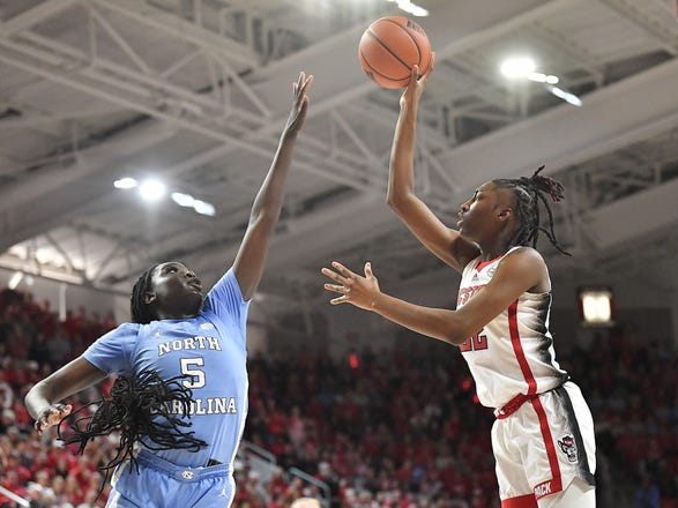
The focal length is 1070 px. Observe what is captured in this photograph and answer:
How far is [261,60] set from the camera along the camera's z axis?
15.2 metres

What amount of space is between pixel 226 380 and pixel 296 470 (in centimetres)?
1583

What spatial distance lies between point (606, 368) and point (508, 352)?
22.0 metres

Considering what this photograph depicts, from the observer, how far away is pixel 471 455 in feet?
75.8

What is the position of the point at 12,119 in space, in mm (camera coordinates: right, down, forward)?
(-4740, -1951, 15463)

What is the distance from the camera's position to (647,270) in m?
26.4

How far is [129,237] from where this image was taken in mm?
21984

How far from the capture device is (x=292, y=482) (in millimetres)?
19132

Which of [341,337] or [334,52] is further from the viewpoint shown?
[341,337]

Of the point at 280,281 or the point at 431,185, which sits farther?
the point at 280,281

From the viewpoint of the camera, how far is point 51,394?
155 inches

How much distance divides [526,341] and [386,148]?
50.3ft

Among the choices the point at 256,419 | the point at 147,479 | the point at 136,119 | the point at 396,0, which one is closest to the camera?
the point at 147,479

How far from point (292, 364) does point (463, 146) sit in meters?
8.52

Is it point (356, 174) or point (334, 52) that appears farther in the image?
point (356, 174)

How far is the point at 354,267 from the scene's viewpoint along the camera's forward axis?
25006 mm

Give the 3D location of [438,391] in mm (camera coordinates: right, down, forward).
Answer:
(2366, 3288, 25513)

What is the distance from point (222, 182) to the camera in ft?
64.7

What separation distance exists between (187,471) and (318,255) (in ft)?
60.2

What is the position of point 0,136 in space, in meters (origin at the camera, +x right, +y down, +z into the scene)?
(-5.22, -1.81, 16.46)

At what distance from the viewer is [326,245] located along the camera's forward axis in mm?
21233

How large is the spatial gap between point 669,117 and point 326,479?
28.6 feet

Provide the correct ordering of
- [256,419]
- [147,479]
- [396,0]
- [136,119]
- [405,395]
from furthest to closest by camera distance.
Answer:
[405,395] → [256,419] → [136,119] → [396,0] → [147,479]
